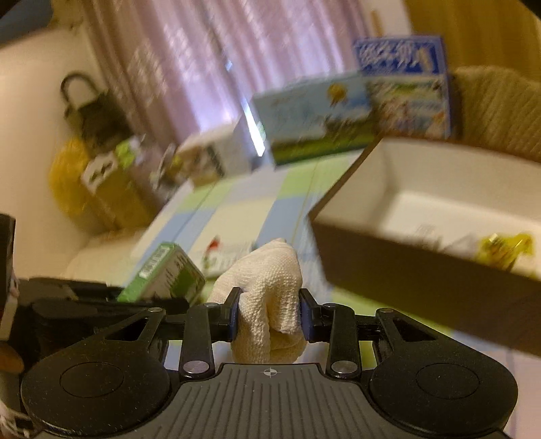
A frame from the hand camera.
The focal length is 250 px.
Report the depth value at the spot at pixel (108, 172). [cm] -> 136.7
Report the depth value at the spot at pixel (425, 334). [cm] -> 6.8
Report the depth value at the spot at pixel (347, 335). [cm] -> 7.3
Report the depth value at the brown box near (423, 216). [cm] -> 36.0
Report the depth value at the white cloth near (267, 287). [cm] -> 12.6
Report the depth value at the spot at pixel (260, 44). [cm] -> 117.6
depth of the spot at pixel (200, 34)
[cm] -> 114.6
What distance separates the spot at pixel (83, 76) from the camera (cm)? -> 128.2
